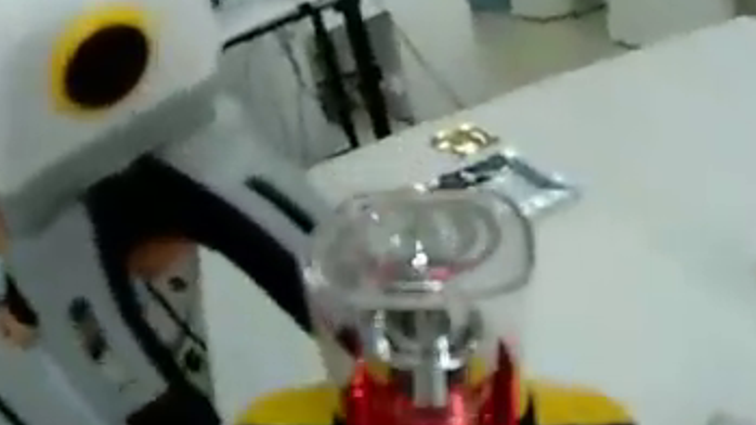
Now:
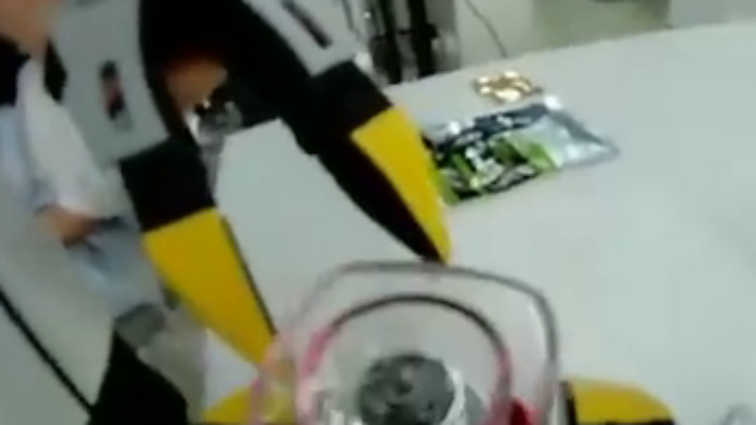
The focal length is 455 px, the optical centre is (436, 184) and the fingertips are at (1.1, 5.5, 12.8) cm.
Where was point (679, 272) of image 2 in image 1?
[649, 301]
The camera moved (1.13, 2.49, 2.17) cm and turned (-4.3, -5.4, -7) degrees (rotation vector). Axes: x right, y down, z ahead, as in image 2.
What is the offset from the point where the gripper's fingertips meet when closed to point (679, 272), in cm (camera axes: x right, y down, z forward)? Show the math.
Same point in image 1: (649, 301)
Lens distortion: too large to triangulate
Depth by eye ≈ 25.4 cm
Right of the camera ≈ 15.3 cm
Down from the camera ≈ 5.6 cm
From the fingertips = (right, down, depth) − fingertips = (15.3, 5.6, 25.4) − (1.1, 5.5, 12.8) = (14.2, 0.1, 12.6) cm
If I closed now, would that point be between the fingertips? no
